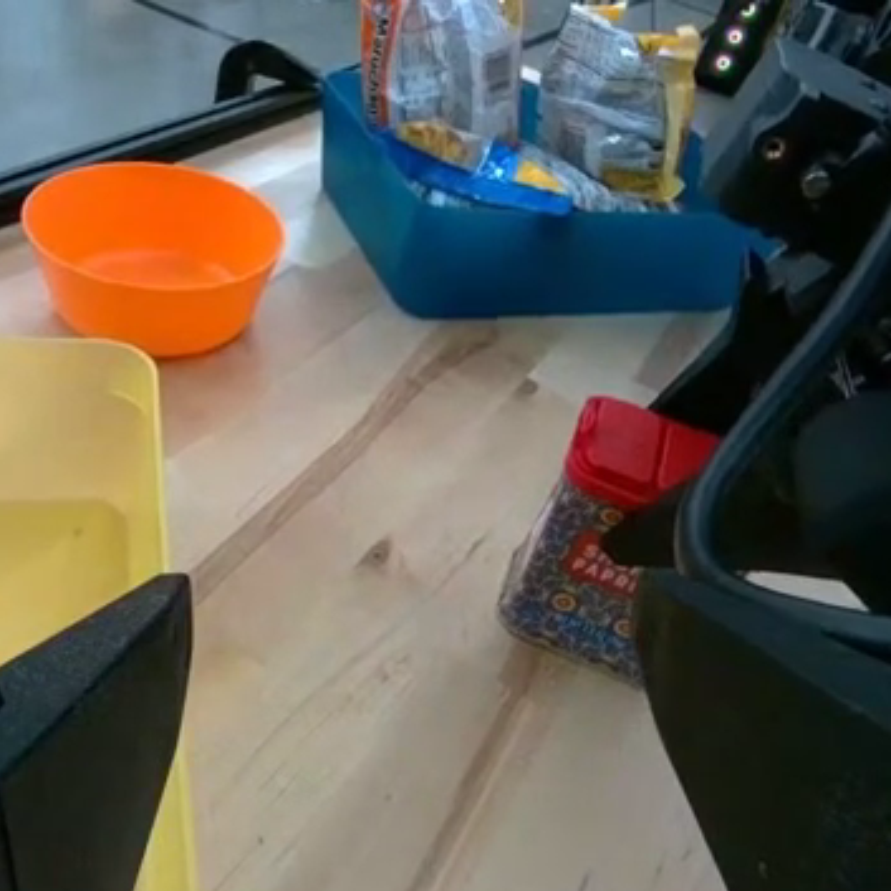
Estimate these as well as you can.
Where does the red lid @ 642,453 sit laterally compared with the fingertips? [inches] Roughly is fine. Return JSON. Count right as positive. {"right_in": 3}
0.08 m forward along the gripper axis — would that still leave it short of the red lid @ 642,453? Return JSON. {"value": true}
